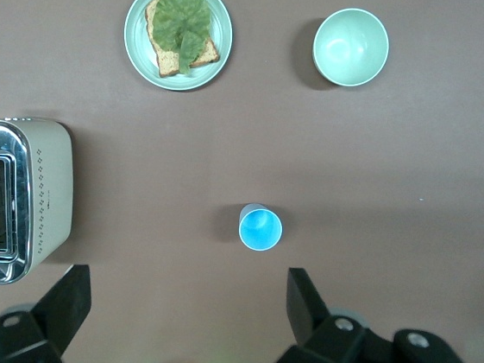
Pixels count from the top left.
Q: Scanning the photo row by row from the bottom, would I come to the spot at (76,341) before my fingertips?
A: Yes.
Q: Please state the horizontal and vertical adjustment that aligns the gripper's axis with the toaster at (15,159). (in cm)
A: 27.6 cm left; 3.4 cm up.
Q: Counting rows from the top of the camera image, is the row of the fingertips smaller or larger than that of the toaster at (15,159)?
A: Larger.
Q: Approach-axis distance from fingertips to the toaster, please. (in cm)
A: 32.5 cm.
